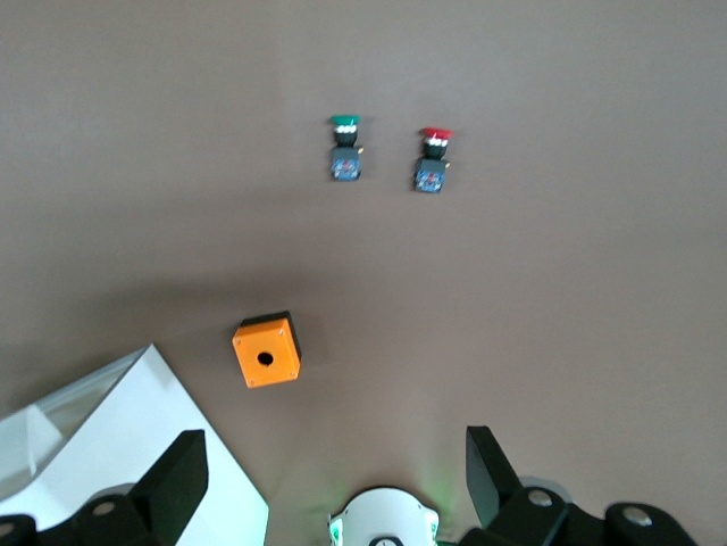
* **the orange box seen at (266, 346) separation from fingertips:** 44.4 cm
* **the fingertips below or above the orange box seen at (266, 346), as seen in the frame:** below
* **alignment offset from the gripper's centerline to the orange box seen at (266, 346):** 11.9 cm to the left, 8.5 cm down
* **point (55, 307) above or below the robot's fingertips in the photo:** above
